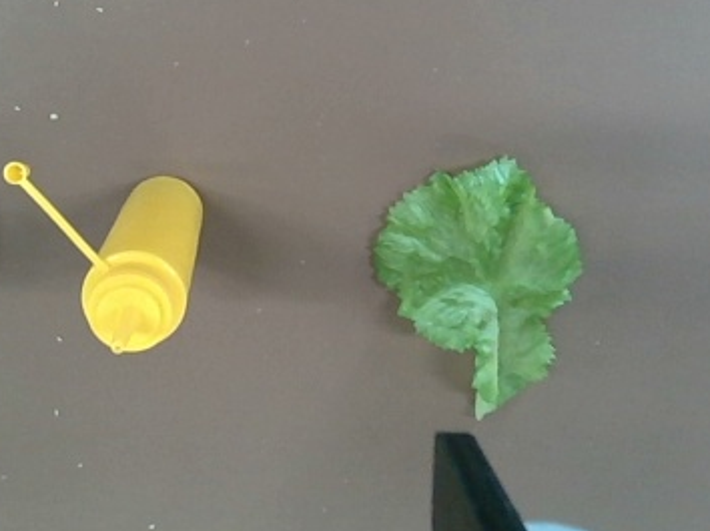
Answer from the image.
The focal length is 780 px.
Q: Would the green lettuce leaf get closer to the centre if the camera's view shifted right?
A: yes
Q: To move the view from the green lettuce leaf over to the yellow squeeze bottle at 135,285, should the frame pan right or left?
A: left
